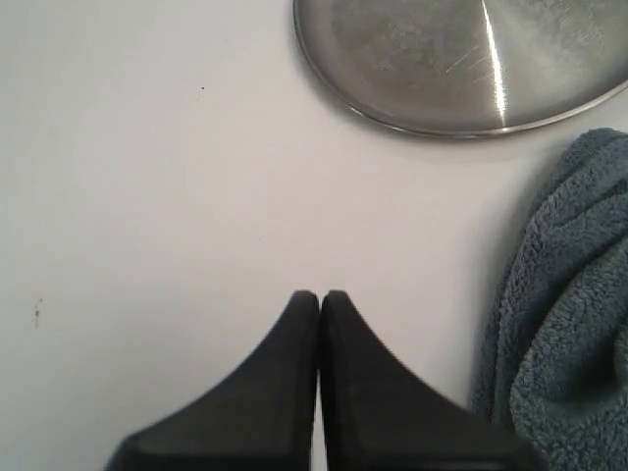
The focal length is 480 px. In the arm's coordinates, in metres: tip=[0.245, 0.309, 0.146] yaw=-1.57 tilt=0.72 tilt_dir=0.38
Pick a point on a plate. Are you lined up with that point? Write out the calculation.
Plate: pixel (442, 59)
Where the gripper would land, going straight down: (399, 363)
Offset right in the picture ≈ 0.034 m
Offset up in the picture ≈ 0.192 m
Picture right, in the arm's axes = (cos(yaw), sin(yaw)) = (cos(-1.57), sin(-1.57)) = (0.001, -1.000)
Picture up, in the arm's axes = (-sin(yaw), cos(yaw)) = (1.000, 0.001)
Move = offset right × picture right + offset up × picture up = 0.034 × (0.001, -1.000) + 0.192 × (1.000, 0.001) = (0.192, -0.034) m
Target = tip + move = (0.245, 0.309) + (0.192, -0.034) = (0.437, 0.275) m
Length of the move = √(0.192² + (-0.034)²) = 0.195 m
Lined up (within 0.02 m)? 0.195 ≥ 0.02, so no
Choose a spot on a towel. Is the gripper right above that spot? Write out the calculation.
Towel: pixel (564, 314)
Where the gripper would land, going straight down: (399, 363)
Offset right in the picture ≈ 0.075 m
Offset up in the picture ≈ 0.020 m
Picture right, in the arm's axes = (cos(yaw), sin(yaw)) = (cos(-1.57), sin(-1.57)) = (0.001, -1.000)
Picture up, in the arm's axes = (-sin(yaw), cos(yaw)) = (1.000, 0.001)
Move = offset right × picture right + offset up × picture up = 0.075 × (0.001, -1.000) + 0.020 × (1.000, 0.001) = (0.020, -0.075) m
Target = tip + move = (0.245, 0.309) + (0.020, -0.075) = (0.265, 0.234) m
Length of the move = √(0.020² + (-0.075)²) = 0.078 m
Lined up (within 0.02 m)? 0.078 ≥ 0.02, so no
